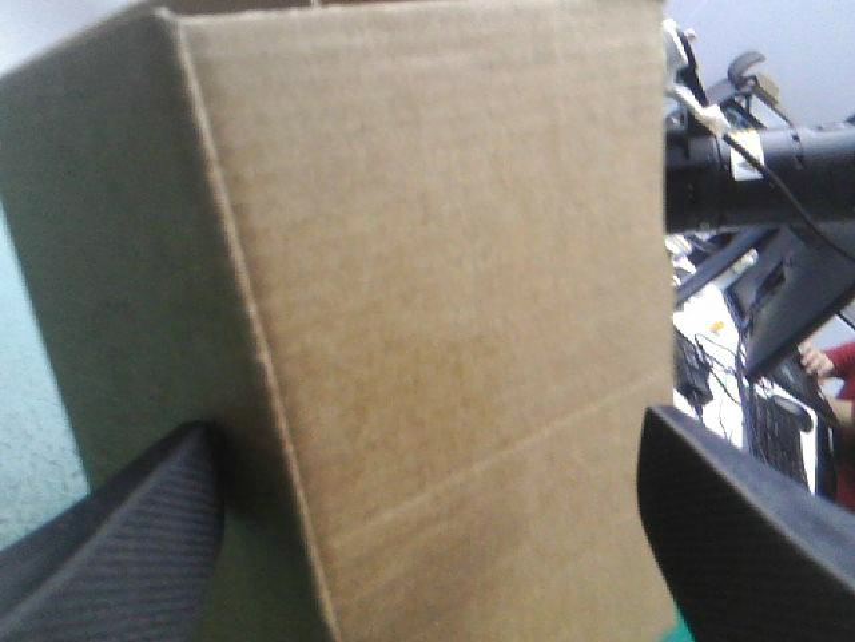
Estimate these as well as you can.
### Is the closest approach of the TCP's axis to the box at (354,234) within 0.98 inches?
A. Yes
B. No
B

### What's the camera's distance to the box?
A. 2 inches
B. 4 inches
B

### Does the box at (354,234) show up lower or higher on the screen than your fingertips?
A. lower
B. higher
B

